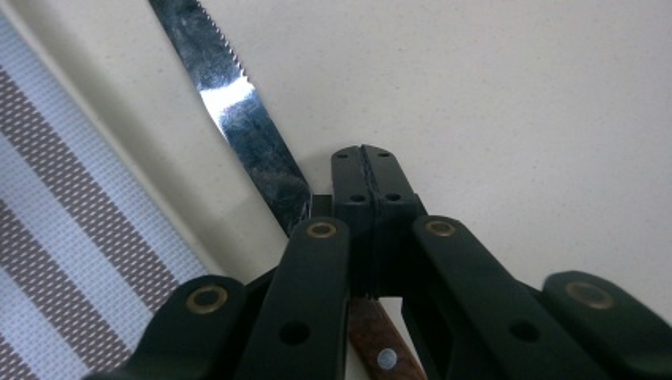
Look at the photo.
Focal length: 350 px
Q: what is distance of the surface at 419,277 to the camera
Give it in inches.
A: 2.8
Q: The surface at 192,364 is it farther from camera than the surface at 563,170? Write 1 for yes and 0 for no.
A: 0
Q: Does the camera see the surface at 639,171 at a greater distance than the surface at 149,262? Write 1 for yes and 0 for no.
A: 1
Q: Depth of the surface at 439,22 from the viewer in inches?
A: 4.7
Q: Let me know the depth of the surface at 68,138. Give it in inches.
A: 4.0
Q: What is the distance between the surface at 563,170 and the surface at 439,22, measured point to point in inches?
A: 2.7
